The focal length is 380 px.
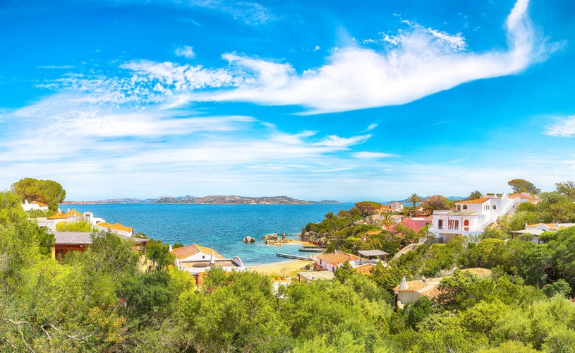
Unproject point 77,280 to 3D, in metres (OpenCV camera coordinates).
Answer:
(-9.03, 4.48, 16.23)

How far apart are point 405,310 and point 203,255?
21.6 meters

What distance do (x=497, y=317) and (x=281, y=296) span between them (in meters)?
10.9

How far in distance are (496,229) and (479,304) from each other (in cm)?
2876

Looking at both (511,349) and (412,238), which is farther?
(412,238)

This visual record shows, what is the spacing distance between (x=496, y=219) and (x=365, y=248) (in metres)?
18.0

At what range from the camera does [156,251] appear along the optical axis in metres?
32.8

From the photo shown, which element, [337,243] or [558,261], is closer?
[558,261]

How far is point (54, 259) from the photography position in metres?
26.0

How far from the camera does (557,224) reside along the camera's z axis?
3600 cm

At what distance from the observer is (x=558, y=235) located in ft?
96.8

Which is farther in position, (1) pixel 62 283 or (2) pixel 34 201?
(2) pixel 34 201

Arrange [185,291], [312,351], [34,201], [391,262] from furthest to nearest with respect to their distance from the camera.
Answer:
1. [34,201]
2. [391,262]
3. [185,291]
4. [312,351]

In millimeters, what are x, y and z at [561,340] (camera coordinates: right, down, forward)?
(9080, 5427, 12469)

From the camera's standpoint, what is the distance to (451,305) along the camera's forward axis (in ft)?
69.6

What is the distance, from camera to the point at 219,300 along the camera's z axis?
1516 centimetres

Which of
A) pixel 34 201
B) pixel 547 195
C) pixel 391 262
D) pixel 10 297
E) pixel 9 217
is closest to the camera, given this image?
pixel 10 297

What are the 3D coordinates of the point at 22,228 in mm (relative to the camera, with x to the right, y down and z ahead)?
(-16882, 3309, 24047)

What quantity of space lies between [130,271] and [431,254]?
96.2 feet

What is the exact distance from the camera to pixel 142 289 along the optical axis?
56.1 feet

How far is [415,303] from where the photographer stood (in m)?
20.9

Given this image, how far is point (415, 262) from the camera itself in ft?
125

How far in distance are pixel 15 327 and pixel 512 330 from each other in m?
17.0
